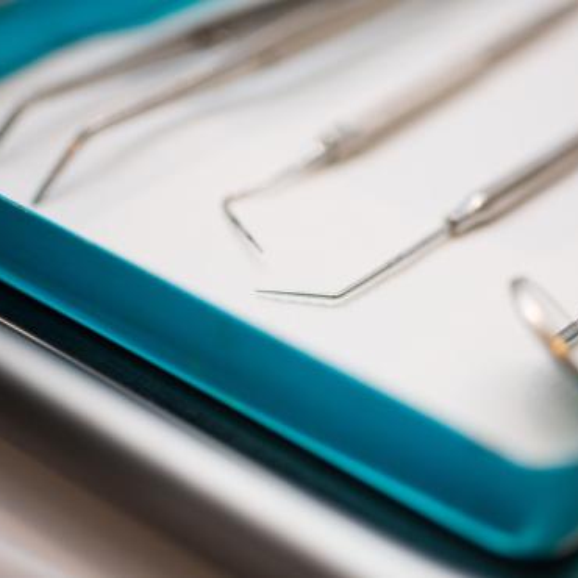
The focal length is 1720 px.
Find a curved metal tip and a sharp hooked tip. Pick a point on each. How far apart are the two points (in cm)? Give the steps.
Curved metal tip: pixel (363, 280), depth ≈ 26.2 cm
Sharp hooked tip: pixel (239, 222), depth ≈ 27.7 cm
Difference across the image ≈ 2.2 cm
Depth difference = 27.7 - 26.2 = 1.5 cm
Distance = sqrt(difference across the image^2 + depth difference^2) = sqrt(2.2^2 + 1.5^2) = 2.7 cm
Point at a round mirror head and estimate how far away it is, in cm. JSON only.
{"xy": [561, 349], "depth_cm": 22.4}
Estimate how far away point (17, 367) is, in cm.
25.7
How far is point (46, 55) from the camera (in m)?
0.34
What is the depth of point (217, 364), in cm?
24.5
